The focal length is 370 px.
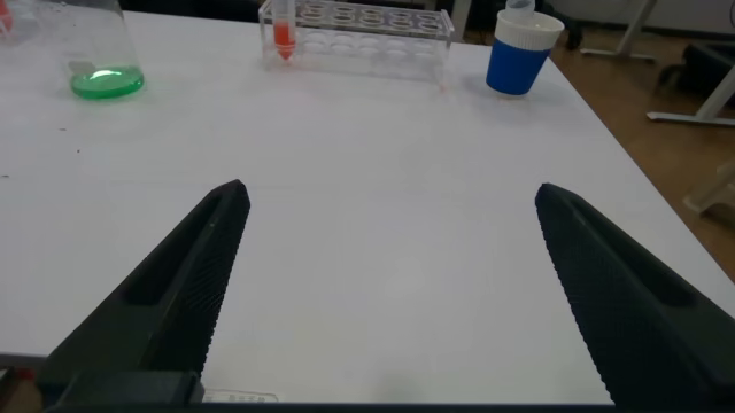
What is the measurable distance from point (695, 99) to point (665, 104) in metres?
0.269

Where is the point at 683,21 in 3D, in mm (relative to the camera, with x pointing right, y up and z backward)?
(2681, 1590, -3101)

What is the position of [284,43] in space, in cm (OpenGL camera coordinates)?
(-10.3, 21.5, -47.7)

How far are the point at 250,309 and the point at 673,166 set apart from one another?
6.922 ft

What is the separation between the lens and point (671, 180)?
161.9 centimetres

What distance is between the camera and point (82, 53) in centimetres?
37.2

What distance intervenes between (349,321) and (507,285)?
121 mm

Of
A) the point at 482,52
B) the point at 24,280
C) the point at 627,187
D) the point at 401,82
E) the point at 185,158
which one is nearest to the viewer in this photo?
the point at 24,280

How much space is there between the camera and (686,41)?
9.994 feet

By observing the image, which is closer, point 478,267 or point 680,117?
point 478,267

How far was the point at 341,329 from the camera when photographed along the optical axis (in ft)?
0.790

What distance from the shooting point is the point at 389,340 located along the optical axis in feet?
0.782

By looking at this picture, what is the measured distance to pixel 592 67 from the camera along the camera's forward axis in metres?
2.489

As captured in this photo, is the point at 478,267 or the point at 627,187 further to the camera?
the point at 627,187

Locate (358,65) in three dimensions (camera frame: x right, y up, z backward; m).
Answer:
(-0.008, 0.201, -0.518)

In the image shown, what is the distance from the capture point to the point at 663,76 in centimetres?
244.2

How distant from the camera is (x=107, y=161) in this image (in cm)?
33.7

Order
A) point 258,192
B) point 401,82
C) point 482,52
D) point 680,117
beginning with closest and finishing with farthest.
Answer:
1. point 258,192
2. point 401,82
3. point 482,52
4. point 680,117

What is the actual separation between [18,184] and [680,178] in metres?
2.156

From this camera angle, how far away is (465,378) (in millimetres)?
225

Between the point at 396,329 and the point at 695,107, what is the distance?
9.223 feet

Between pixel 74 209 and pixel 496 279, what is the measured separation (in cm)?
33.4

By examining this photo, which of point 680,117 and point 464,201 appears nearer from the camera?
point 464,201
